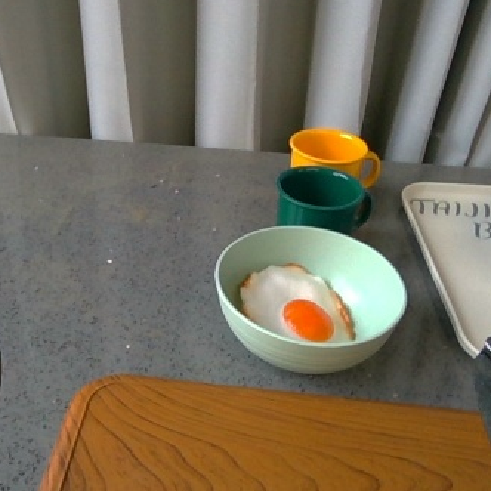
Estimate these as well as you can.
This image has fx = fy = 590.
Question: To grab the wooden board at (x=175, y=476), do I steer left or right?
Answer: Left, as far as I can tell.

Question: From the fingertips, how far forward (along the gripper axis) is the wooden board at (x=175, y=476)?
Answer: Approx. 132 millimetres.

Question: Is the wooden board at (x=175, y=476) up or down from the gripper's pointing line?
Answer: It's down.

